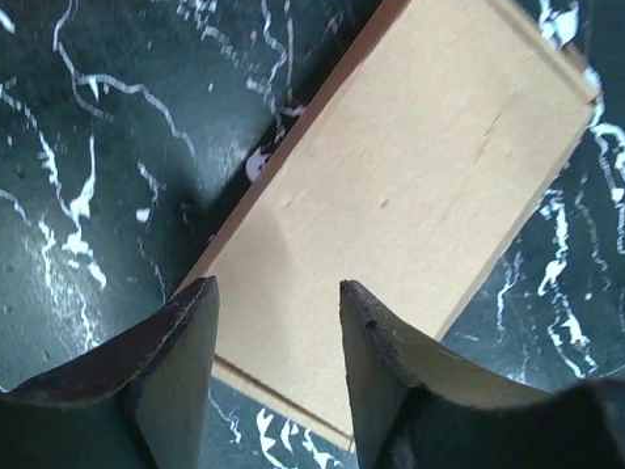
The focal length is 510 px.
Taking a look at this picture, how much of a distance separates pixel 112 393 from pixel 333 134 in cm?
14.0

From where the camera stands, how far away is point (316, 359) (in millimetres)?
200

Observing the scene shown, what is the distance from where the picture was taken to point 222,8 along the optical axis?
0.22 meters

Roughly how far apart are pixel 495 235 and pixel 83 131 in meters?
0.18

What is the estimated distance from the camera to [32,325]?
0.706 feet

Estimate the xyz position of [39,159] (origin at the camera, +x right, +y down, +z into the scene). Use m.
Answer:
(-0.114, -0.032, 0.206)

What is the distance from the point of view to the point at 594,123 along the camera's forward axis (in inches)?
11.08

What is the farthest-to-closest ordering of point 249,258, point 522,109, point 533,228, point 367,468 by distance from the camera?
point 533,228, point 522,109, point 249,258, point 367,468

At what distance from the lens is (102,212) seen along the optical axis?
21.7 centimetres

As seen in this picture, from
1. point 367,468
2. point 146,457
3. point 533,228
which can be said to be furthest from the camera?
point 533,228

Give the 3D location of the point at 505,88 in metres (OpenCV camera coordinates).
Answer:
(0.076, -0.058, 0.205)

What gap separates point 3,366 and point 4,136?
9.9cm

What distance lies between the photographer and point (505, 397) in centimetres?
6.7

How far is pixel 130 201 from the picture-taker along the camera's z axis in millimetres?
219

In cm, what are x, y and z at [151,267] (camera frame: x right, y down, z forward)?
(-7.2, 1.5, 22.6)

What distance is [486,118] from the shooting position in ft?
0.67

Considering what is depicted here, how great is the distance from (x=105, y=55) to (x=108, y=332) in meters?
0.12

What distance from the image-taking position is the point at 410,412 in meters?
0.07

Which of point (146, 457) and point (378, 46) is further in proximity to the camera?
point (378, 46)

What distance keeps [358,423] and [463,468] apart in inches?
2.65

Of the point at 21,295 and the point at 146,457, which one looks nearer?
the point at 146,457

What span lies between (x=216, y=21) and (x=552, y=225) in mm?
204
